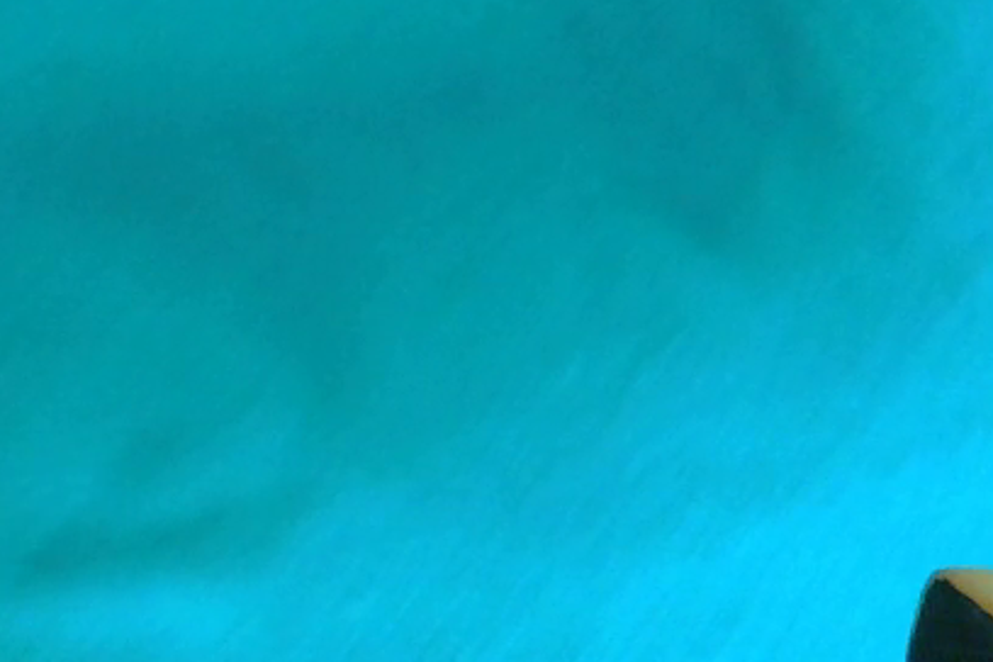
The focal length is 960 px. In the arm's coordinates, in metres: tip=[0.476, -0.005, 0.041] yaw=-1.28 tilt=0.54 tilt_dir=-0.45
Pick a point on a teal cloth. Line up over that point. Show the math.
Teal cloth: at (446, 203)
Going straight down, the gripper lands at: (363, 536)
Offset right in the image: about 0.010 m
Offset up in the image: about 0.040 m
Image right, in the arm's axes = (cos(yaw), sin(yaw)) = (cos(-1.28), sin(-1.28)) = (0.287, -0.958)
Image up, in the arm's axes = (-sin(yaw), cos(yaw)) = (0.958, 0.287)
Move = offset right * image right + offset up * image up = 0.010 * (0.287, -0.958) + 0.040 * (0.958, 0.287) = (0.041, 0.002) m
Goal = tip + move = (0.476, -0.005) + (0.041, 0.002) = (0.517, -0.003) m
Length of the move = sqrt(0.041^2 + 0.002^2) = 0.041 m
Lined up to begin with (within 0.02 m)? 0.041 >= 0.02, so no
